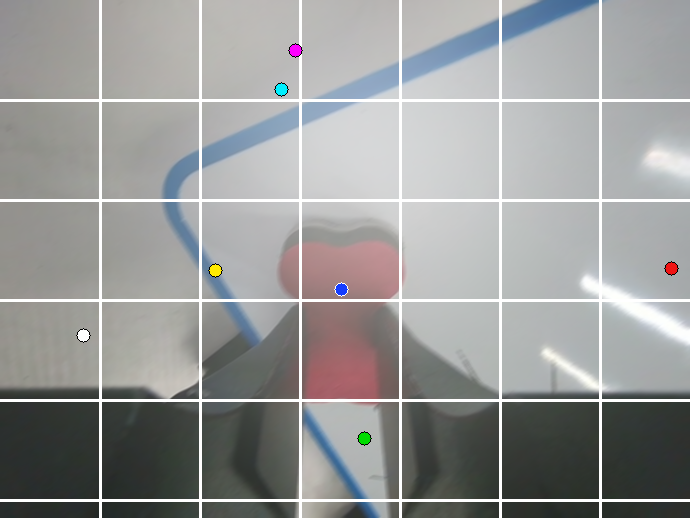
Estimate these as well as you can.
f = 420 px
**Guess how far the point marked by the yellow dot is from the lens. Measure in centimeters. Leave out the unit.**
16.5

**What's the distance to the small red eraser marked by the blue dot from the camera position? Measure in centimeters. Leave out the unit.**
13.5

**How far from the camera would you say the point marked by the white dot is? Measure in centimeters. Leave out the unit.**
16.7

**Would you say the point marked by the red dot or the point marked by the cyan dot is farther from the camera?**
point marked by the cyan dot

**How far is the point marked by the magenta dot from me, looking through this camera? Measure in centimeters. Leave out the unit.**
17.9

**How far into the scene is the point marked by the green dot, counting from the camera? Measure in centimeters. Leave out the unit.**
20.4

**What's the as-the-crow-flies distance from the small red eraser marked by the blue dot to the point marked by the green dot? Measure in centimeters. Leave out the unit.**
10.3

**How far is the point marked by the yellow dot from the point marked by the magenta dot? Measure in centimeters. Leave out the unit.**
9.9

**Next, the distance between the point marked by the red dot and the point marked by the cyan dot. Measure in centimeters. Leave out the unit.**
16.6

